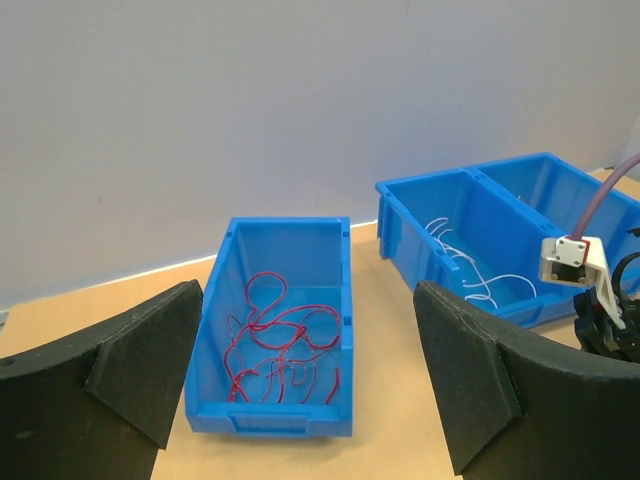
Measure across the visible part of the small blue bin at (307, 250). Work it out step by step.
Physical size ≈ 24.6 cm
Opposite edges: (269, 218), (269, 435)
Size in the image = 435 - 218 = 217 px
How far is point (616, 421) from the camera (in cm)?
5.3
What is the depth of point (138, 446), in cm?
10.1
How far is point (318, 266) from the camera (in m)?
0.528
